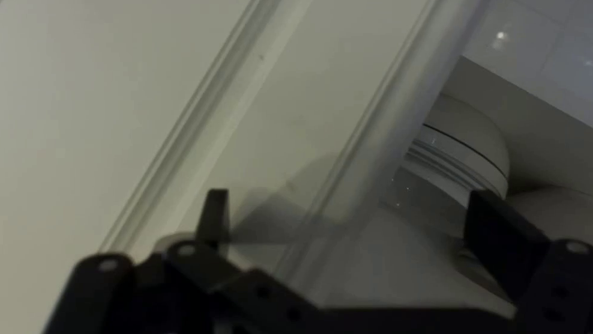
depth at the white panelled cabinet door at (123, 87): 18.0 cm
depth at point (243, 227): 15.9 cm
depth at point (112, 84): 18.1 cm
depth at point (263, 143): 16.4 cm
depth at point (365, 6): 16.6 cm
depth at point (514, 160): 52.3 cm
